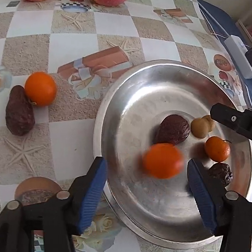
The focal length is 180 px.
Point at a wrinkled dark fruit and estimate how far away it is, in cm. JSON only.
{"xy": [173, 129], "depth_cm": 20.1}
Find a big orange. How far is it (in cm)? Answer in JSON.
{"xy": [162, 160], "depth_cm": 17.4}
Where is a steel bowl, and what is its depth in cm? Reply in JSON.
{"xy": [113, 95], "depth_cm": 18.0}
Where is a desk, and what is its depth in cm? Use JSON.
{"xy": [72, 48], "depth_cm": 21.3}
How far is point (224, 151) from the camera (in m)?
0.217
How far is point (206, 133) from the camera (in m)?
0.229
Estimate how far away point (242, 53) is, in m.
0.378
